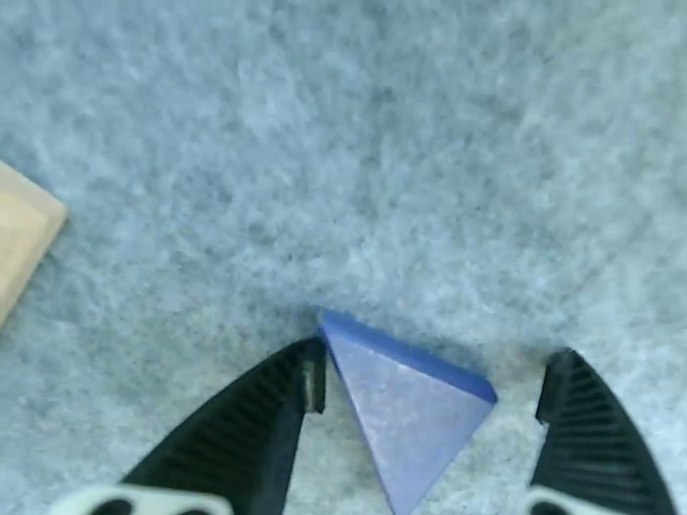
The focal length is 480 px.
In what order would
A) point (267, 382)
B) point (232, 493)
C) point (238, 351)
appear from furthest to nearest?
point (238, 351) → point (267, 382) → point (232, 493)

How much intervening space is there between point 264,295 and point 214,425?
3.5 centimetres

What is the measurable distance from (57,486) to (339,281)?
0.107 meters

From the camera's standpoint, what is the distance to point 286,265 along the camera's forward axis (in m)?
0.114

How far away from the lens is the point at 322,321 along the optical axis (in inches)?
4.50

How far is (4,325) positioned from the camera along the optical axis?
0.394 ft

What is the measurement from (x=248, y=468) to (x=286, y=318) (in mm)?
41

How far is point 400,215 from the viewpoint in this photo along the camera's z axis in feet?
0.357

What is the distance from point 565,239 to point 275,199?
66 mm

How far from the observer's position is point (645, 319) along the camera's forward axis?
0.119 metres

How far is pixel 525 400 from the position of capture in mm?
129

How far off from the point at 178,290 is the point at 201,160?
1.28 inches

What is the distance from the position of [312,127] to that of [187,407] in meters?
0.081

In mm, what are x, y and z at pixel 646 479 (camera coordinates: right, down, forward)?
(46, 35, 77)

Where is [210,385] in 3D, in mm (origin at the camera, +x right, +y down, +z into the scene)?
(-38, 33, 127)

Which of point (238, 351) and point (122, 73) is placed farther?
point (238, 351)

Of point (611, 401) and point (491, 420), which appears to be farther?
point (491, 420)

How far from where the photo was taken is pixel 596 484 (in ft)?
0.259

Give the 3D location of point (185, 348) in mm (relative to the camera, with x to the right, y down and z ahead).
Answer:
(-43, 23, 122)

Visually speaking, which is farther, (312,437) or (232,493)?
(312,437)

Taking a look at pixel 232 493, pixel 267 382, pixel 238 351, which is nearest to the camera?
pixel 232 493

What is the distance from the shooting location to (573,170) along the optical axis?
0.344ft

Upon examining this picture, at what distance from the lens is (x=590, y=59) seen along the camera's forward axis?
0.096 metres
